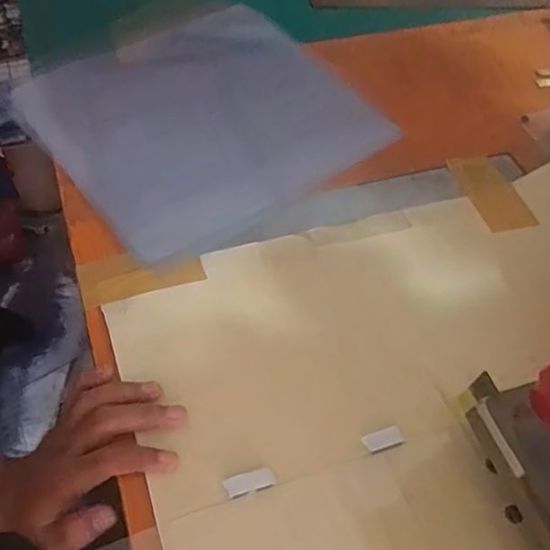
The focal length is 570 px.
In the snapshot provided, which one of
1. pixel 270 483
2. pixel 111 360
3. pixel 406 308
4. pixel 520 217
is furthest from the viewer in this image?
pixel 520 217

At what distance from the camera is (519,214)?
0.56 m

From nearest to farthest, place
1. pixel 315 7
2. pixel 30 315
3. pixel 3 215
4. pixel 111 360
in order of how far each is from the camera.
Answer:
pixel 111 360 → pixel 315 7 → pixel 3 215 → pixel 30 315

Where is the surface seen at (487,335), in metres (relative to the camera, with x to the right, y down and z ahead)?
(0.171, 0.048, 0.483)

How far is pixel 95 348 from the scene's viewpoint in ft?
1.42

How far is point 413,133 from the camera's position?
23.69 inches

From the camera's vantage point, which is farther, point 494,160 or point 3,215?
point 3,215

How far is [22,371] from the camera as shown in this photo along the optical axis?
1268 mm

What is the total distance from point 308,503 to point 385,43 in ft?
1.70

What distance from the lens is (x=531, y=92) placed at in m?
0.68

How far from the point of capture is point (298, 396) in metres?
0.43

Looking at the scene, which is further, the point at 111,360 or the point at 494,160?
the point at 494,160

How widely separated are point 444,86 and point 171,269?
0.39 m

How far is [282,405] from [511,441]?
15.1cm

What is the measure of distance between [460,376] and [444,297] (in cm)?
7.0

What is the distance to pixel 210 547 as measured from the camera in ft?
1.19

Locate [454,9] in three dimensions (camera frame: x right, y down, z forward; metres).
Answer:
(0.235, -0.352, 0.762)

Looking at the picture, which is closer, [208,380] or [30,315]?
[208,380]

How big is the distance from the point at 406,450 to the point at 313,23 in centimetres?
54.8

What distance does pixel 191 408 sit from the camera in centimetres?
40.9

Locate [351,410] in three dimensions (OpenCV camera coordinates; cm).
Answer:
(5.4, 9.9, 42.7)

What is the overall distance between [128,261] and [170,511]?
205mm

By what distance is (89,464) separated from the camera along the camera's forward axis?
15.05 inches
